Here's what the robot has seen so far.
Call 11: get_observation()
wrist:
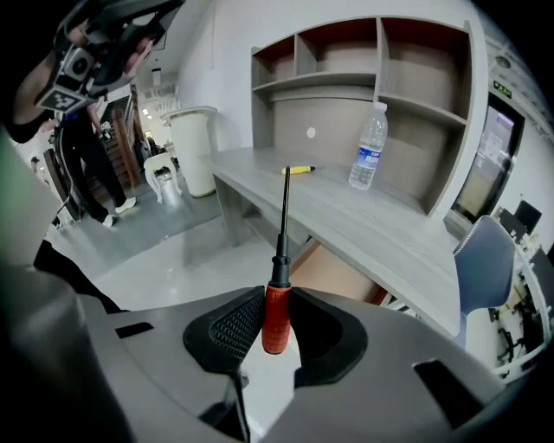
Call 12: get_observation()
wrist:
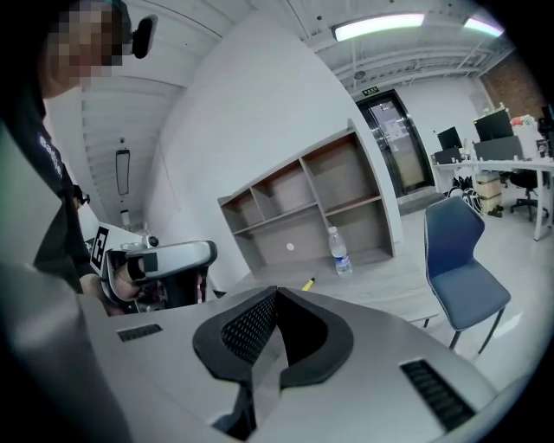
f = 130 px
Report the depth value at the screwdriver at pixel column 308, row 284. About 0.546 m.
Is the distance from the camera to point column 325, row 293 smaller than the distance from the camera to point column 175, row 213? Yes.
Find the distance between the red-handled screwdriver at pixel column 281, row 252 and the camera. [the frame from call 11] About 0.106 m.
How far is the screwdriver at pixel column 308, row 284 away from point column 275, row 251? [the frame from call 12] About 0.402 m.
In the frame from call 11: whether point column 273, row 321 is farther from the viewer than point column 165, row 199 No.
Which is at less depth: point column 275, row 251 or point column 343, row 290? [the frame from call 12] Point column 343, row 290.
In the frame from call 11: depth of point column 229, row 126 About 1.016 m.
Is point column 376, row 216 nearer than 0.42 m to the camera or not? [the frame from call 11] Yes.
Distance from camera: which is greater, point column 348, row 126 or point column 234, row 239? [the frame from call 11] Point column 234, row 239.
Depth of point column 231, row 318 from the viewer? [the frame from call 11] About 0.063 m.
